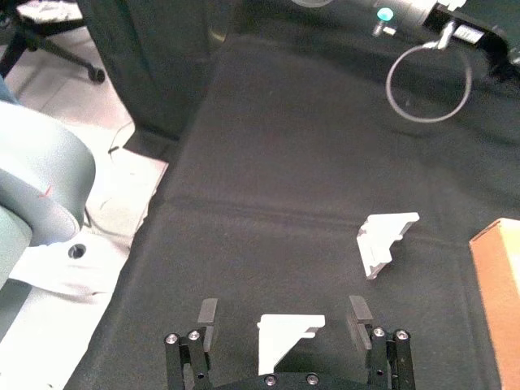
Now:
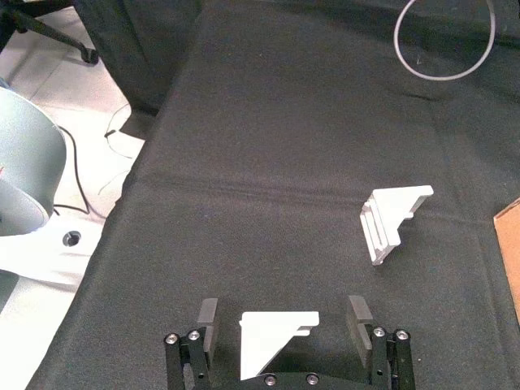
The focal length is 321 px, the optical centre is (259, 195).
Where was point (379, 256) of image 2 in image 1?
[372, 271]
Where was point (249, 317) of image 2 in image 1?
[266, 319]
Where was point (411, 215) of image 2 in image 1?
[400, 237]
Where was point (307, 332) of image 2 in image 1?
[313, 335]
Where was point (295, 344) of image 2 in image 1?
[302, 345]
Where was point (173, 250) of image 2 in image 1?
[197, 263]
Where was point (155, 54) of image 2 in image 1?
[162, 77]
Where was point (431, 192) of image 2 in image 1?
[417, 218]
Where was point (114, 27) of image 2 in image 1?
[124, 51]
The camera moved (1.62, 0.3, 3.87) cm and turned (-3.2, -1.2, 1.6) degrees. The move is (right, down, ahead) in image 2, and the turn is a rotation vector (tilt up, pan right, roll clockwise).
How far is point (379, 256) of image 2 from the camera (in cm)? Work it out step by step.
Match in image 1: (372, 271)
Lens distortion: small
With the camera's turn undone = (372, 271) rotated by (3.2, 1.2, -1.6) degrees = (380, 250)
Parallax in y = 250 - 256 = -6 px, too small to triangulate
Depth by eye ≈ 20.4 cm
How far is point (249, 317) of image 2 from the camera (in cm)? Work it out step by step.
Match in image 1: (266, 319)
Lens distortion: small
With the camera's turn undone = (266, 319) rotated by (3.2, 1.2, -1.6) degrees = (276, 299)
Parallax in x = 276 - 249 = 27 px
Pixels from centre = 276 - 259 = 17 px
Depth = (focal length · move right - pixels from centre · move ahead) / parallax = (321 · 1.62 - 17 · 3.87) / 27 = (520.02 - 65.79) / 27 = 454.23 / 27 = 16.8 cm
